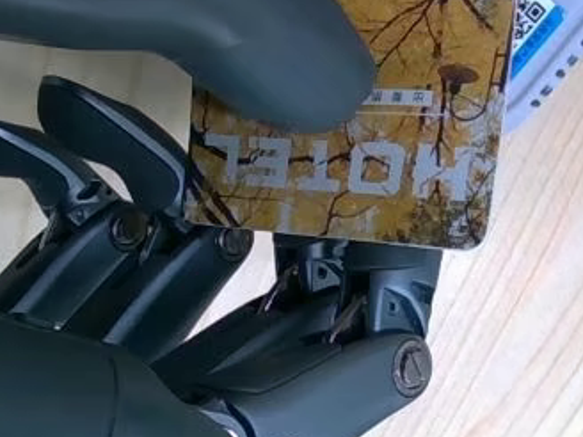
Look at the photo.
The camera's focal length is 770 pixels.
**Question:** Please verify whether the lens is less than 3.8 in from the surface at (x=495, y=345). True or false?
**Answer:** false

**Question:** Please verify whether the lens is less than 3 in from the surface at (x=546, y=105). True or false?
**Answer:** false

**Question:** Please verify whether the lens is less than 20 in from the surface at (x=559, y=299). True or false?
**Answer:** true

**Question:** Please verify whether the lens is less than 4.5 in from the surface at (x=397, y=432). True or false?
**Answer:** false

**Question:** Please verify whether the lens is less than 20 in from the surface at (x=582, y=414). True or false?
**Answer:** true

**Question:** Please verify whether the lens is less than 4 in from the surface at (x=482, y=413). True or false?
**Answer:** false

